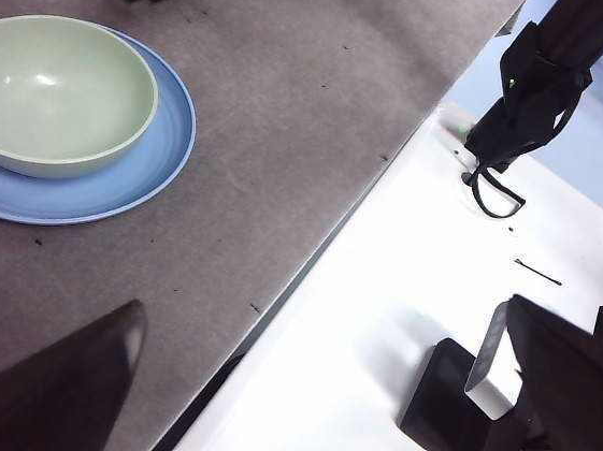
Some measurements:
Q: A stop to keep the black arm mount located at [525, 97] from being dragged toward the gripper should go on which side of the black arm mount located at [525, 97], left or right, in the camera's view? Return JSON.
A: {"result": "left"}
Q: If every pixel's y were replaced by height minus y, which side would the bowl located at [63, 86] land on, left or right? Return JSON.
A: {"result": "left"}
